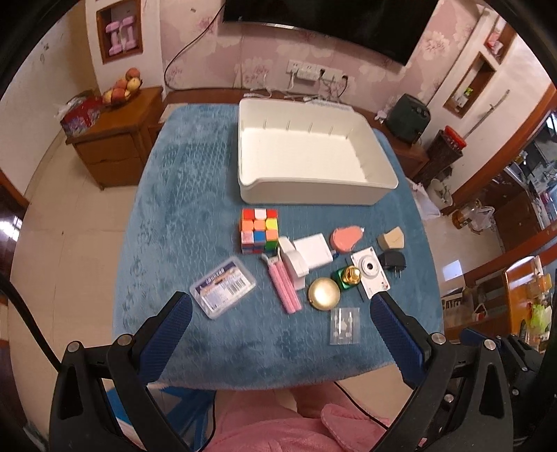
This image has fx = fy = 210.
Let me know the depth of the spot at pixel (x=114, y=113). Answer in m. 0.702 m.
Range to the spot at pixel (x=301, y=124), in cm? 49.1 cm.
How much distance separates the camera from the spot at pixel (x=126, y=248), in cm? 31.0 cm.
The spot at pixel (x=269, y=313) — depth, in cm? 31.4 cm.
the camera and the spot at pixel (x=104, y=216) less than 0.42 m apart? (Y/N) N.
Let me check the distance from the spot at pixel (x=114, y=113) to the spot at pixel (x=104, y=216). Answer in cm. 60.6 cm.
